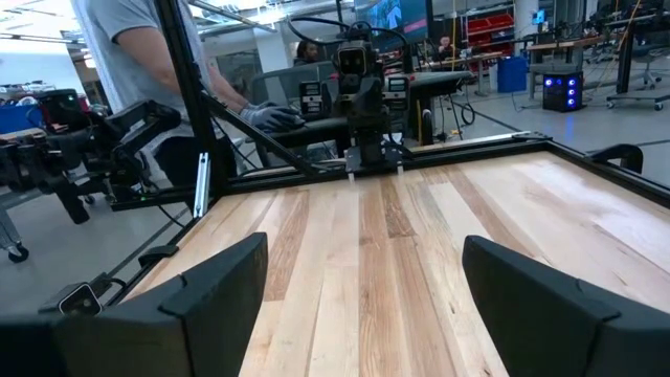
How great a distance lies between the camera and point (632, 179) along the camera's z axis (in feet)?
1.65

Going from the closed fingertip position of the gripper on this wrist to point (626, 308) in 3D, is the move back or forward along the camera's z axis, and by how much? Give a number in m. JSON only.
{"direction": "back", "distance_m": 0.047}

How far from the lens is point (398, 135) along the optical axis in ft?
2.53

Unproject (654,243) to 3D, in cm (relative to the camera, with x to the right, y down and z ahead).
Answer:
(36.0, 5.9, 38.1)

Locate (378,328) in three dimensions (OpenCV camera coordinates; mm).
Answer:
(42, 135, 334)

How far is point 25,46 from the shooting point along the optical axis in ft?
12.56

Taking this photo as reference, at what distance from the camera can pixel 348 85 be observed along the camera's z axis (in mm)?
565

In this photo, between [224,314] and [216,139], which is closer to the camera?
[224,314]

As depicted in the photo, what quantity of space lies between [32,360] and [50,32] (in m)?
5.54

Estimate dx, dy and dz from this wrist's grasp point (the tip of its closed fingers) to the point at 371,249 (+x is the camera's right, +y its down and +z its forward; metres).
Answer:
(0.039, 0.063, 0.364)

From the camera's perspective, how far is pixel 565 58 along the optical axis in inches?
173.22

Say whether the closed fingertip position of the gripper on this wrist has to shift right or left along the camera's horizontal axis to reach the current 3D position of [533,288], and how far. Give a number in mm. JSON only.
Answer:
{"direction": "right", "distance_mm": 33}

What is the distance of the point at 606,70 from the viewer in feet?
15.06

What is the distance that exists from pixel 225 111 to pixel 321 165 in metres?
0.25

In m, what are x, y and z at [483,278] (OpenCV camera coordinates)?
(0.041, 0.024, 0.094)

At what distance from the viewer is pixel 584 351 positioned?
6.1 cm

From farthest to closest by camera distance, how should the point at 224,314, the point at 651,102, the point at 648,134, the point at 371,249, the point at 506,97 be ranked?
the point at 506,97 → the point at 651,102 → the point at 648,134 → the point at 371,249 → the point at 224,314

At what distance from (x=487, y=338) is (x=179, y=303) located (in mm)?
308

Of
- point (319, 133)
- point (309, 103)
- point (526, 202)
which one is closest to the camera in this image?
point (526, 202)

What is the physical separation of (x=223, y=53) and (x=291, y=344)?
4.73 meters

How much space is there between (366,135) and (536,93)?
529.6 cm

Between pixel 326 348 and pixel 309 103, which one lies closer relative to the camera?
pixel 326 348

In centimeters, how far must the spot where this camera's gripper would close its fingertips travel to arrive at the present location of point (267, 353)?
26.9

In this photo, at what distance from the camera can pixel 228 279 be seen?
76 millimetres

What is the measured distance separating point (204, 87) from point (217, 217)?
27.8 cm

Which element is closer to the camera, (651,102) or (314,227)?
(314,227)

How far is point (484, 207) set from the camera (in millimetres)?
530
